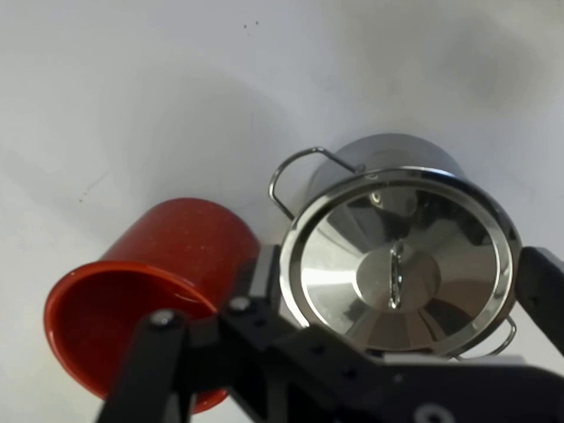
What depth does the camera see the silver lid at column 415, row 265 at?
That's 175 mm.
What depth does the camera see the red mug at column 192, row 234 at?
That's 219 mm.
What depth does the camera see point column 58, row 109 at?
That's 247 mm.
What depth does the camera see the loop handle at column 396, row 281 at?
That's 179 mm.
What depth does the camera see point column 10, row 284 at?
That's 313 mm.
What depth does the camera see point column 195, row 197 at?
That's 257 mm.
